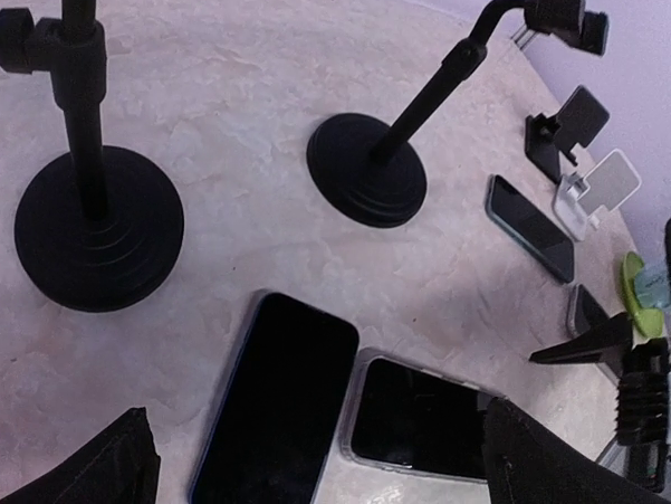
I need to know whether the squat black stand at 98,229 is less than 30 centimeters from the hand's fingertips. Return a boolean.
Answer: True
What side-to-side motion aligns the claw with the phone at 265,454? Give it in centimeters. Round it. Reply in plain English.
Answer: In the left-right direction, the phone at 265,454 is displaced from the claw by 3 centimeters to the left.
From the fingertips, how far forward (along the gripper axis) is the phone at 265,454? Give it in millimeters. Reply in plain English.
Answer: In the gripper's forward direction, the gap from the tips to the phone at 265,454 measures 65 millimeters.
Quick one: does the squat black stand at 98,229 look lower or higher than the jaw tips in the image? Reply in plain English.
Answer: In the image, the squat black stand at 98,229 appears higher than the jaw tips.
